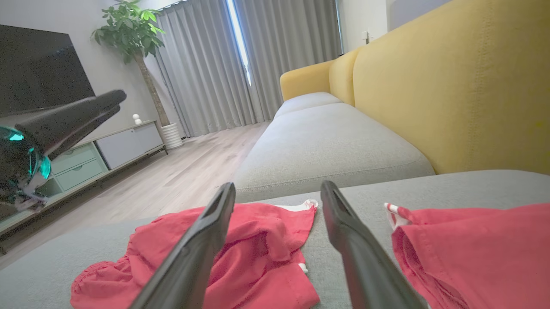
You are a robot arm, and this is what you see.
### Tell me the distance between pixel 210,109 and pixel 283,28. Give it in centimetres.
173.7 centimetres

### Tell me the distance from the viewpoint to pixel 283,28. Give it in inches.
121.4 inches

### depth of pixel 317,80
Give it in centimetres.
249.7 centimetres

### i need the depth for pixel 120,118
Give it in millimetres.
2634 millimetres

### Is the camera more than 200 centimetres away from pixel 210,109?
yep

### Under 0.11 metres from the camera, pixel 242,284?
nope

